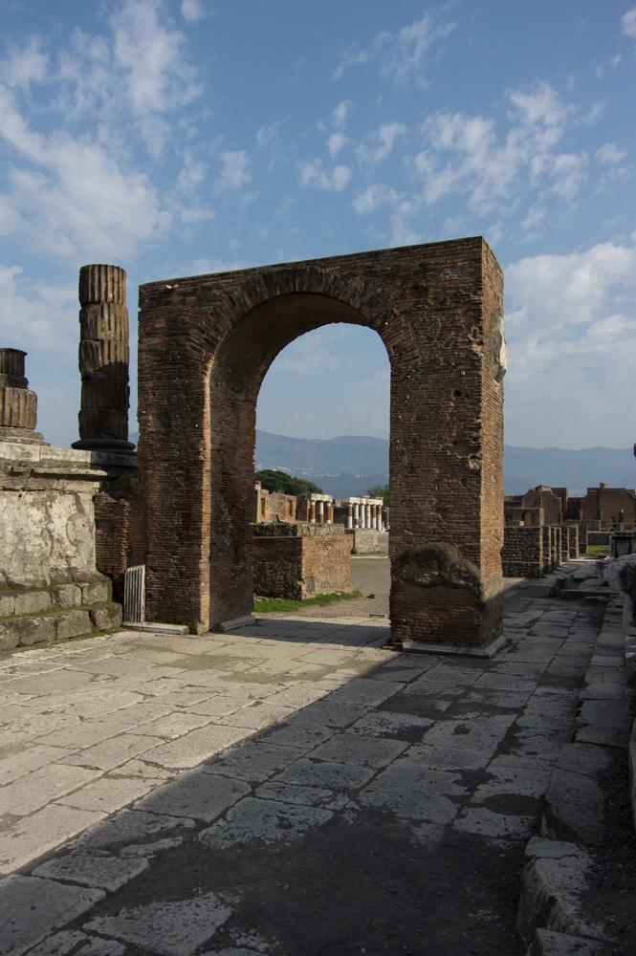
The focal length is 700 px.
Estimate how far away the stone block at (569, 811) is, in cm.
316.0
